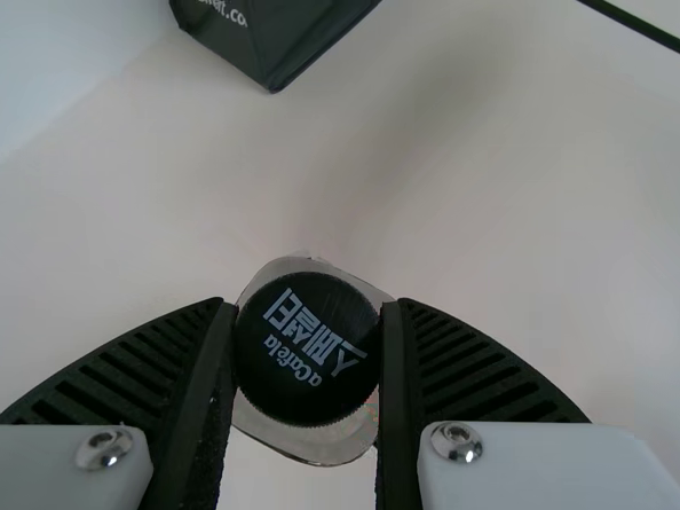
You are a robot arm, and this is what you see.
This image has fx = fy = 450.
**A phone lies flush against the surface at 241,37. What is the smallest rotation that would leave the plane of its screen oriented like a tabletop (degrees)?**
Around 82°.

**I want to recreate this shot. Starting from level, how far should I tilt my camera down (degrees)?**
Around 69°.

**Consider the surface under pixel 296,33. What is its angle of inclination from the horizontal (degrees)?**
Around 79°.

